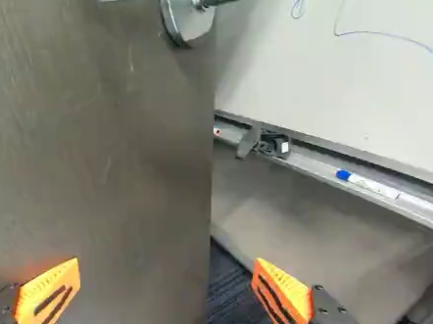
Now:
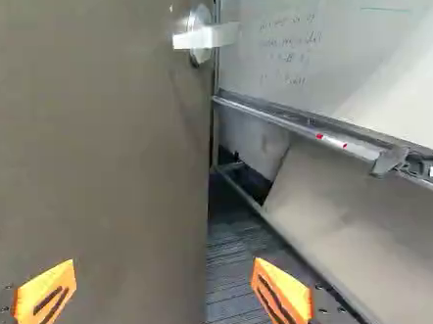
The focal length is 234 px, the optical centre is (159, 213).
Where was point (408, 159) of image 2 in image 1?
[263, 138]
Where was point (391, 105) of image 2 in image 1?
[244, 89]
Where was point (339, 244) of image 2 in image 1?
[239, 220]
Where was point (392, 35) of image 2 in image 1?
[233, 21]
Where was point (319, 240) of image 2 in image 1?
[224, 219]
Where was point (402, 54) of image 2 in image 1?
[244, 39]
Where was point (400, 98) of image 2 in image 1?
[250, 82]
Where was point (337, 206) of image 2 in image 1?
[231, 186]
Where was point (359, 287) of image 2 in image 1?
[259, 256]
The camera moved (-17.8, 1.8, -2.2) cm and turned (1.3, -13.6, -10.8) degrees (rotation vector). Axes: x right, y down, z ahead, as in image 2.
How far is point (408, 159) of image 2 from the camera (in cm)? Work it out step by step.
Match in image 1: (263, 138)
Lens distortion: too large to triangulate
Estimated depth ≈ 60.8 cm
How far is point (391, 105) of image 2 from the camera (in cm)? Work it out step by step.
Match in image 1: (244, 89)
Lens distortion: too large to triangulate
Estimated depth ≈ 64.7 cm
